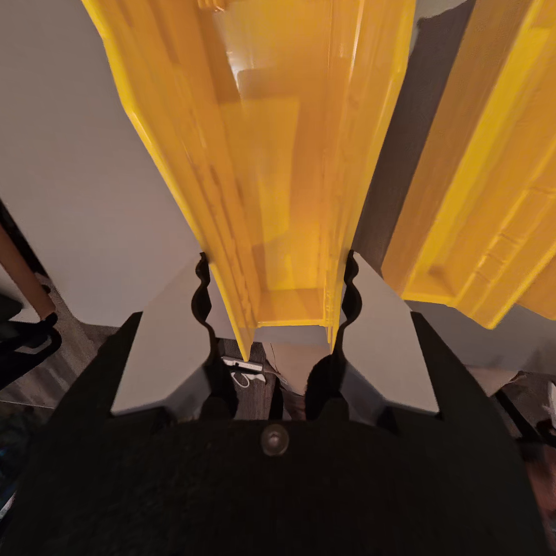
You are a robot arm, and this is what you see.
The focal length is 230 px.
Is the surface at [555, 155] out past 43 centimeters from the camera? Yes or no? no
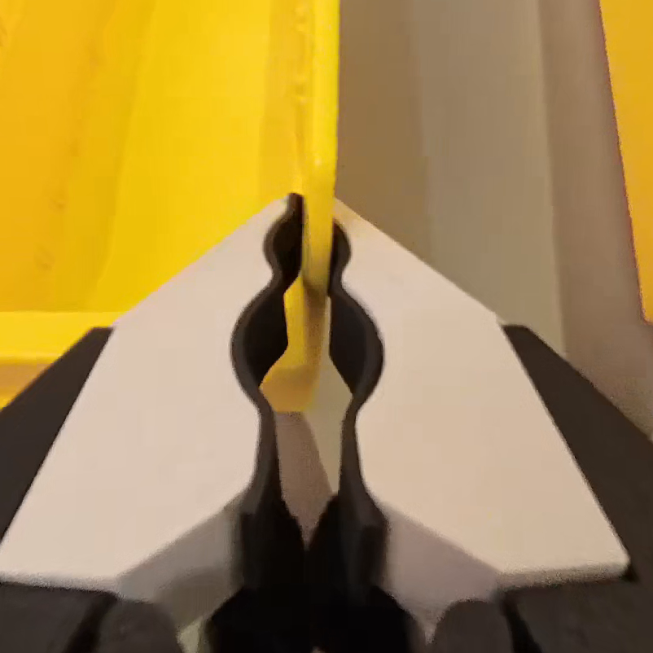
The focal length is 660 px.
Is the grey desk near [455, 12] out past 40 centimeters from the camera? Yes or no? no
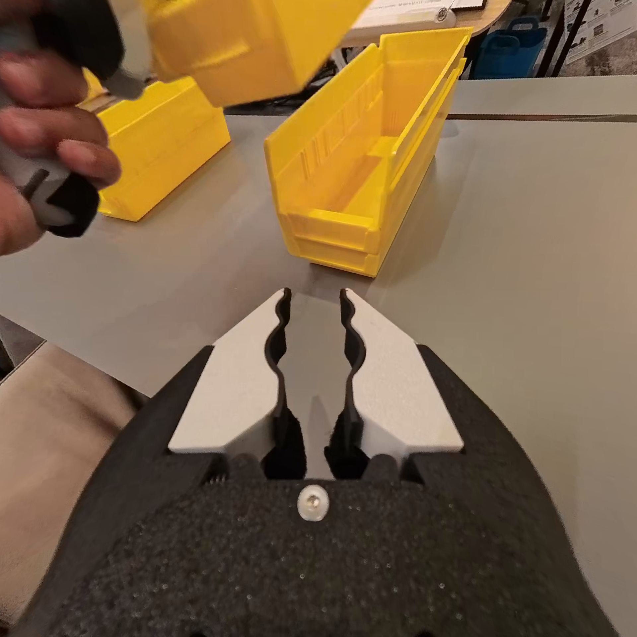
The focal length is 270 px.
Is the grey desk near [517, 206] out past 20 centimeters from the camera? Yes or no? yes
